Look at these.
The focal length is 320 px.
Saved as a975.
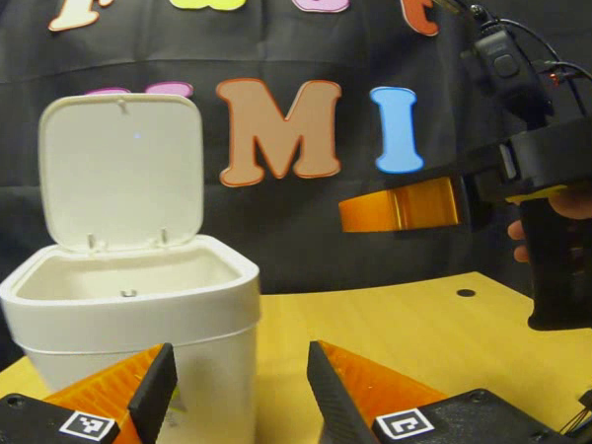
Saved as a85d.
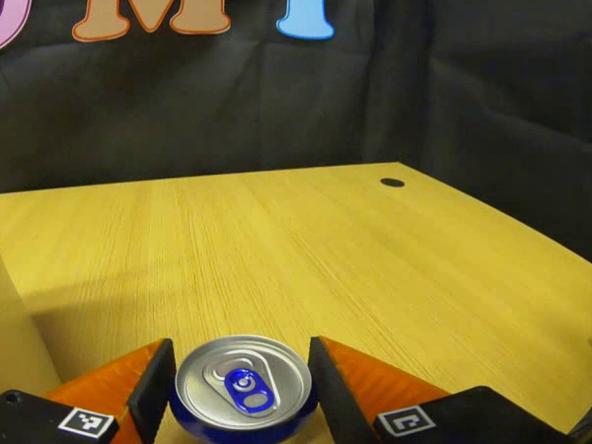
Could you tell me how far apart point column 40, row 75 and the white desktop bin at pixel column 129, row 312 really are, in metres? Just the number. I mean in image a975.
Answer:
0.851
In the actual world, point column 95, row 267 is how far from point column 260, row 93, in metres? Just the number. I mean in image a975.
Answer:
0.612
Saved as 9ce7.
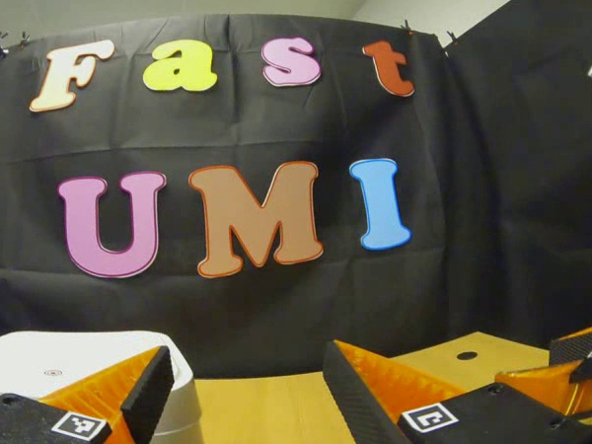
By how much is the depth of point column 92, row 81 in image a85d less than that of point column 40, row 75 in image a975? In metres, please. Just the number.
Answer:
0.102
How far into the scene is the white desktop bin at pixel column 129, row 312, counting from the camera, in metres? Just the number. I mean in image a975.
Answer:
0.171
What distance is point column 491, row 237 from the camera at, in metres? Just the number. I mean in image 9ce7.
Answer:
0.777
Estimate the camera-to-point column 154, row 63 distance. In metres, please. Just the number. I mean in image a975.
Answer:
0.632
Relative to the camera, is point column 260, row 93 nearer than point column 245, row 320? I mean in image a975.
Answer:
no
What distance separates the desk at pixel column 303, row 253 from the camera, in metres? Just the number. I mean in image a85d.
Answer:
0.388
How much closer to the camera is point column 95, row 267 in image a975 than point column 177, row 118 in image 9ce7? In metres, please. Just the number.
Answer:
0.423
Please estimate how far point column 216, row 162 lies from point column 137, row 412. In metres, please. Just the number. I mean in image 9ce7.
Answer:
0.719
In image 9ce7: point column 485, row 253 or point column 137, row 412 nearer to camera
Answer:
point column 137, row 412
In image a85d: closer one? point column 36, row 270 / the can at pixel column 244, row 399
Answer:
can at pixel column 244, row 399
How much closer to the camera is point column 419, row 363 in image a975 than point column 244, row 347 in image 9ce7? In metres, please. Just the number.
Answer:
0.267
